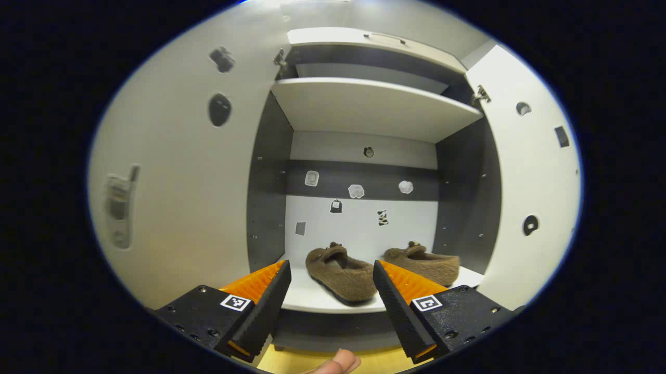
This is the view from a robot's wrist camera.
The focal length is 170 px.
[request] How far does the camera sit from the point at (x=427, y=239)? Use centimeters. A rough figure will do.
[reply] 46 cm
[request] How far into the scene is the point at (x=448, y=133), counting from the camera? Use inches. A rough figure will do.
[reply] 15 in
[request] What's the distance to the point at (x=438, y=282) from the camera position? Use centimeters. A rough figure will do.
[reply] 21 cm
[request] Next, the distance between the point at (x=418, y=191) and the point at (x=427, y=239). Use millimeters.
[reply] 183 mm
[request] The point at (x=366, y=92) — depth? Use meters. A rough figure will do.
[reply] 0.28 m
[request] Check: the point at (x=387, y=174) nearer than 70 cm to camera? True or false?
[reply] true
